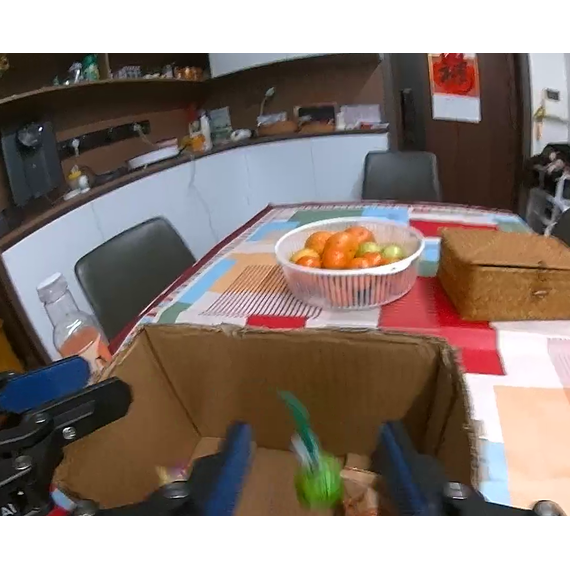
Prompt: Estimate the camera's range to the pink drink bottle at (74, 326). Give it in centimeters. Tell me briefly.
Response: Maybe 32.5 cm.

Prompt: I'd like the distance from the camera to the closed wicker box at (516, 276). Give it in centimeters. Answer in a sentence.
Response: I'd estimate 37.0 cm.

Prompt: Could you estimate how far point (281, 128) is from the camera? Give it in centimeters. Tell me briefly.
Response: Depth: 190.1 cm.

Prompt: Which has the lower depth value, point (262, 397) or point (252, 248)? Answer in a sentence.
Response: Point (262, 397) sits closer.

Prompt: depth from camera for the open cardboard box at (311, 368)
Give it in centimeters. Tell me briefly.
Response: Depth: 21.3 cm.

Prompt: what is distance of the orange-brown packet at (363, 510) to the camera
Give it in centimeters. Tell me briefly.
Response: Depth: 18.3 cm.

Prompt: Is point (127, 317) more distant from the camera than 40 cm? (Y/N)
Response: Y

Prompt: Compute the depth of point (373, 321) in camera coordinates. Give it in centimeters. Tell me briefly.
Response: 45.1 cm, roughly.

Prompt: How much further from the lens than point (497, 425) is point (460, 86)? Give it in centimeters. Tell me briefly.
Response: About 142.7 cm further away.

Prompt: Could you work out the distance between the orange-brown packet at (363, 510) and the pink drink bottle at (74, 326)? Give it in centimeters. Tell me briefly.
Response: Best guess: 35.7 cm.

